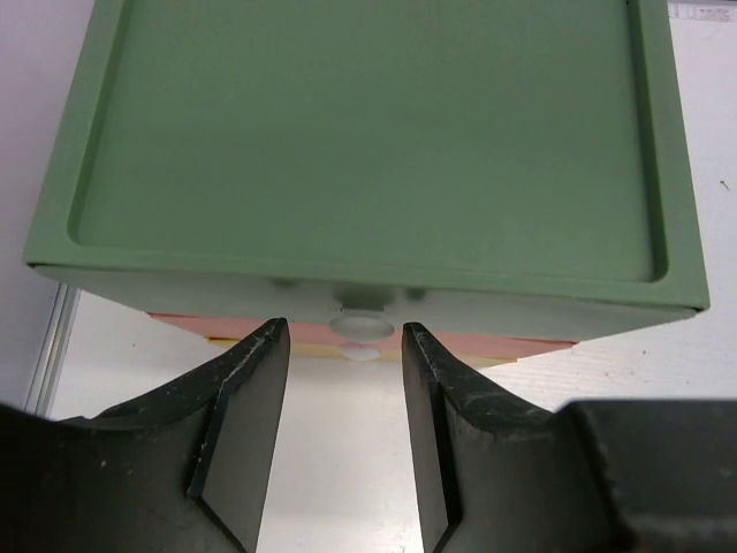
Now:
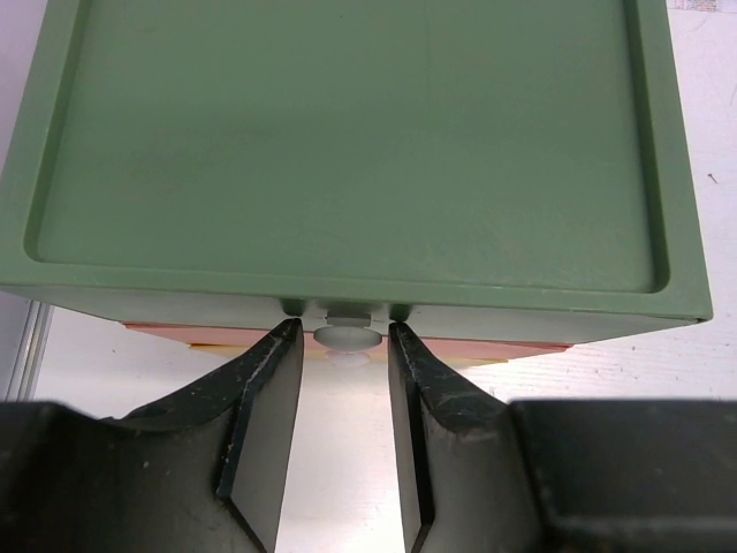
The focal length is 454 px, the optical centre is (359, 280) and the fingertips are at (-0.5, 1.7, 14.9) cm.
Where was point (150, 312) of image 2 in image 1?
[174, 300]
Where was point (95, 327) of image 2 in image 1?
[119, 319]
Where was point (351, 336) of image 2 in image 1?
[365, 325]
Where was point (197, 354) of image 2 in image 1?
[213, 349]
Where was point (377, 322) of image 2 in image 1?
[390, 314]
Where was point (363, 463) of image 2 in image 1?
[373, 459]
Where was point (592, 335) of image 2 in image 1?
[596, 330]
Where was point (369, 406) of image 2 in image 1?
[380, 403]
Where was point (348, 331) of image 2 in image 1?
[362, 320]
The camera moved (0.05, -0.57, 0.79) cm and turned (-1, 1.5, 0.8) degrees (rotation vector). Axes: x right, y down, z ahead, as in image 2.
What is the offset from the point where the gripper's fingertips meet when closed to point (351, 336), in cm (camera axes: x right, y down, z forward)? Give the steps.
Same point in image 1: (365, 325)
Lens distortion: small
Corrected for the turn = (365, 325) rotated by (1, -1.5, -0.8) degrees = (354, 317)
Disparity in y = 317 - 336 = -19 px
Pixels from centre = 317 - 280 = 37 px
Depth = (focal length * move down - pixels from centre * move ahead) / disparity = (454 * (-0.57) - 37 * 0.79) / (-19) = (-258.78 - 29.23) / (-19) = -288.01 / (-19) = 15.2 cm
Right of the camera = (x - centre x) * depth / focal length = (351 - 359) * 15.2 / 454 = -0.3 cm
Down from the camera = (y - centre y) * depth / focal length = (336 - 280) * 15.2 / 454 = 1.9 cm
Offset = (right, down, depth) - fingertips = (-0.3, 1.9, 15.2) - (-0.5, 1.7, 14.9) = (0.2, 0.2, 0.3) cm
Between the fingers? yes
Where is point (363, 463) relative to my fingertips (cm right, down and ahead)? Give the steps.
Same point in image 1: (373, 459)
Lens distortion: small
Corrected for the turn = (373, 459) rotated by (1, -1.5, -0.8) degrees = (363, 450)
Disparity in y = 450 - 463 = -13 px
Pixels from centre = 450 - 280 = 170 px
Depth = (focal length * move down - pixels from centre * move ahead) / disparity = (454 * (-0.57) - 170 * 0.79) / (-13) = (-258.78 - 134.3) / (-13) = -393.08 / (-13) = 30.2 cm
Right of the camera = (x - centre x) * depth / focal length = (363 - 359) * 30.2 / 454 = 0.3 cm
Down from the camera = (y - centre y) * depth / focal length = (463 - 280) * 30.2 / 454 = 12.2 cm
Offset = (right, down, depth) - fingertips = (0.3, 12.2, 30.2) - (-0.5, 1.7, 14.9) = (0.8, 10.5, 15.3) cm
Between the fingers? no
